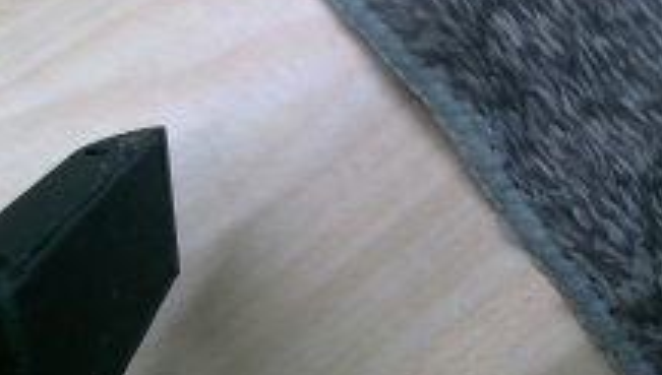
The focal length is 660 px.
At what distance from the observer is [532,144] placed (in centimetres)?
11.2

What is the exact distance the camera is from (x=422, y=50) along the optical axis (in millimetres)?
118

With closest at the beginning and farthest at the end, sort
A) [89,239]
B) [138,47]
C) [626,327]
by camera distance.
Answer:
[89,239] < [626,327] < [138,47]

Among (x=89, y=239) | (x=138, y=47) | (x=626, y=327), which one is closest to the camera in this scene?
(x=89, y=239)

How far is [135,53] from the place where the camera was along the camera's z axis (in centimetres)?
12.5

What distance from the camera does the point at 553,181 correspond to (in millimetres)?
110

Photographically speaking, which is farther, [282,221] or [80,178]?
[282,221]

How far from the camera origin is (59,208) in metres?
0.074

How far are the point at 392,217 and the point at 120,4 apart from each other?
0.219 ft

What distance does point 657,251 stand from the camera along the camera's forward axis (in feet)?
0.308

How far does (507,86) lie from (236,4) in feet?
0.176

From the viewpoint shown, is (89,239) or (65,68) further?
(65,68)

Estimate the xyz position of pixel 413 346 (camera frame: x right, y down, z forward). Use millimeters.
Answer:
(13, 25, 107)

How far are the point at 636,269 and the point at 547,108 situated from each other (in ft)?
0.103

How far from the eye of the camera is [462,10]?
119 millimetres

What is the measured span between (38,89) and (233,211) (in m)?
0.044

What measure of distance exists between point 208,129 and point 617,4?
0.073m

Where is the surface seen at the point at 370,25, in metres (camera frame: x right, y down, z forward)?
(0.007, -0.030, 0.121)

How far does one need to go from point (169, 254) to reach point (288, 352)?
26mm

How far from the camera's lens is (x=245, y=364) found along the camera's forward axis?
4.27 inches

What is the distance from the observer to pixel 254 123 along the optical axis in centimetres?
11.9

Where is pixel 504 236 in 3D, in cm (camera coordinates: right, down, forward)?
(2.9, 0.8, 11.0)

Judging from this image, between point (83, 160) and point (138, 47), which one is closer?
point (83, 160)
